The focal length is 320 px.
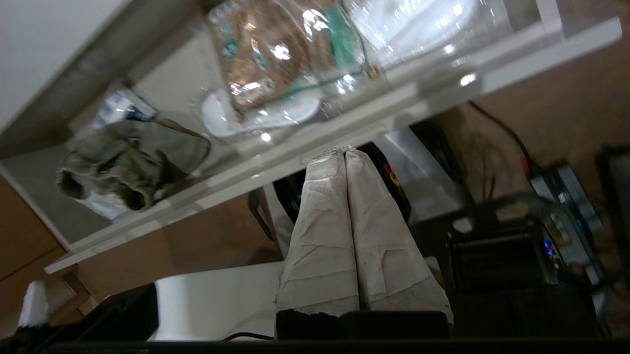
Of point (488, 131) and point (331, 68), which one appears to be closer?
point (331, 68)

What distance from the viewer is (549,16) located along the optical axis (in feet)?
1.05

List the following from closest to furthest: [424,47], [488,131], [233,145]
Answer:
[424,47] → [233,145] → [488,131]

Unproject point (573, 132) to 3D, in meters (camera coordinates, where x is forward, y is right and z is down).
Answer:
(0.802, 0.655, -0.129)

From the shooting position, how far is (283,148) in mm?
612

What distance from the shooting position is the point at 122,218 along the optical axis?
2.531ft

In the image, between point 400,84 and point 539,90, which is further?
point 539,90

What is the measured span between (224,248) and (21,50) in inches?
40.77

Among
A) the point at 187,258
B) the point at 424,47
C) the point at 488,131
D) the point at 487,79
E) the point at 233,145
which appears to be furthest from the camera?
the point at 187,258

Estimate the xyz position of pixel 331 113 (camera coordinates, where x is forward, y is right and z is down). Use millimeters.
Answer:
(533, 23, -116)

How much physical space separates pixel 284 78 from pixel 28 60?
423 millimetres

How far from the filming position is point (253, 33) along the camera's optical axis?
522 millimetres

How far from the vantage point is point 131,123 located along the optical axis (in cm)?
69.7

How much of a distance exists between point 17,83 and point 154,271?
1348 mm

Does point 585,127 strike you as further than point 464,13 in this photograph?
Yes

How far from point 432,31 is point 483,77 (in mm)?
147

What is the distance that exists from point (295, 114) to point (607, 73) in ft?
2.48

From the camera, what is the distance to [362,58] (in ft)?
1.58

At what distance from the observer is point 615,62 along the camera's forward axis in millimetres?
722

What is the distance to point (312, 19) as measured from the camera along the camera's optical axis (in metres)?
0.49

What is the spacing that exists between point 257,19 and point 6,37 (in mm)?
408

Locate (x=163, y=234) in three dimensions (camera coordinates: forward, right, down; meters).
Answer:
(1.545, -0.764, 0.259)

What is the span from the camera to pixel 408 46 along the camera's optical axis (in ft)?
1.51
